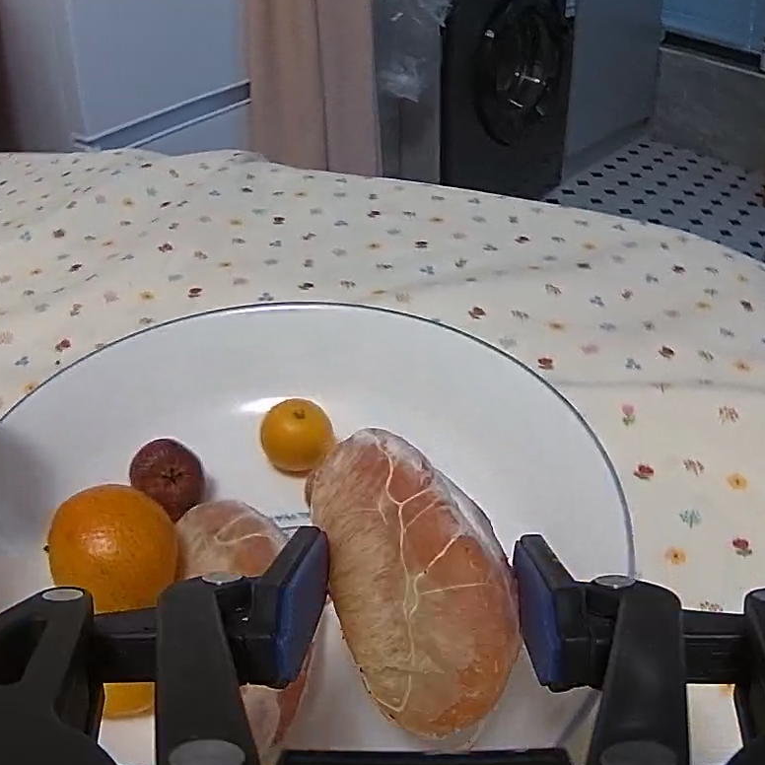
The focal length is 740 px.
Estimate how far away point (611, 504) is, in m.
0.20
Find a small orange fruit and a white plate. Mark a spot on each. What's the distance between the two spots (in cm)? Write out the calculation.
Small orange fruit: at (296, 429), depth ≈ 24.1 cm
White plate: at (197, 381), depth ≈ 26.1 cm
Gap across the image ≈ 4.4 cm
Depth gap = 26.1 - 24.1 = 2.0 cm
Straight-line distance = √(gap across the image² + depth gap²) = √(4.4² + 2.0²) = 4.8 cm
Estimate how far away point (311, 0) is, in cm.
111.8
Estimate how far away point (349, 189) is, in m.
0.45
